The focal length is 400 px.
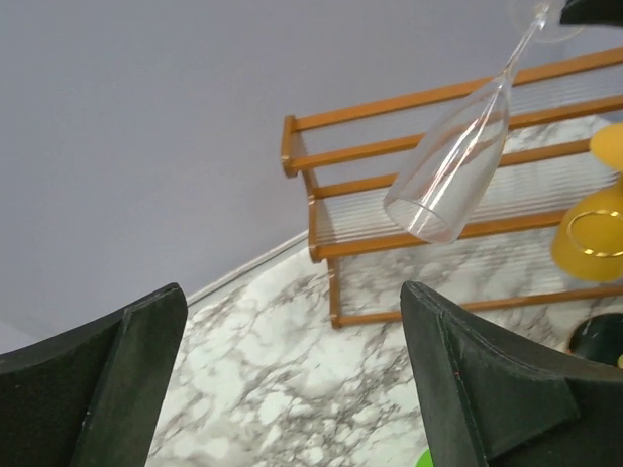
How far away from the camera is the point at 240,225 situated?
749mm

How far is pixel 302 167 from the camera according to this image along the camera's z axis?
49.7 centimetres

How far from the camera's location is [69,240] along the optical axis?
0.615m

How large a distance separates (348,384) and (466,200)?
43.0cm

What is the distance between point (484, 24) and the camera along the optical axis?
2.361 ft

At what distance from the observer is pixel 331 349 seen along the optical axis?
0.644 metres

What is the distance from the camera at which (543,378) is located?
60mm

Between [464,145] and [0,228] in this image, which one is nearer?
[464,145]

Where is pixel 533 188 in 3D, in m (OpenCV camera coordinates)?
(0.417, -0.085, 0.739)

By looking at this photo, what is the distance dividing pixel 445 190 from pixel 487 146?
0.137 ft

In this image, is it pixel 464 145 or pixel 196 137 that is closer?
pixel 464 145

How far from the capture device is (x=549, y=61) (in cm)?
85.3

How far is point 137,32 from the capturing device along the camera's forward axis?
1.616ft

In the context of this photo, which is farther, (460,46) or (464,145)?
(460,46)

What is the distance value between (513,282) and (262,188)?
1.486 feet

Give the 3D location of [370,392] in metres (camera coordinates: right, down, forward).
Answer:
(0.087, 0.238, 0.584)

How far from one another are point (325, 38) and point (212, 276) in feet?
1.584

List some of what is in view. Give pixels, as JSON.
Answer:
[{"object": "glass", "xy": [449, 170]}]
